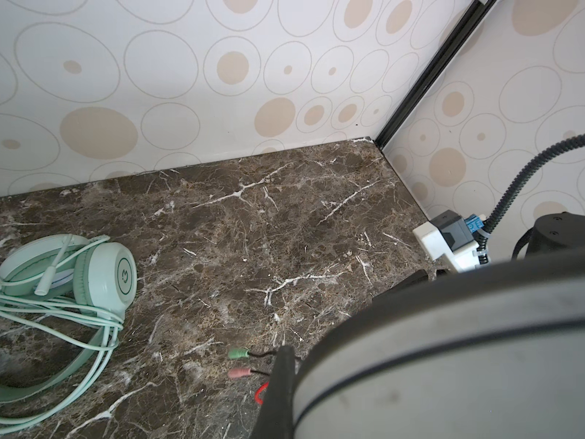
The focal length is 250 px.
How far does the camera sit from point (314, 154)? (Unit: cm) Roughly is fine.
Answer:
70 cm
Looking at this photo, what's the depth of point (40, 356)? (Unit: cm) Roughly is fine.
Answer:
35 cm
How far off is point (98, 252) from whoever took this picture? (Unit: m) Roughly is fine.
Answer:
0.35 m
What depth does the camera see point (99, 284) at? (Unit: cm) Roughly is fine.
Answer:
33 cm
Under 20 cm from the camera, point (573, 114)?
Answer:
No
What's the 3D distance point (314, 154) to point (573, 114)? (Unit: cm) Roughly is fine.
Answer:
55 cm
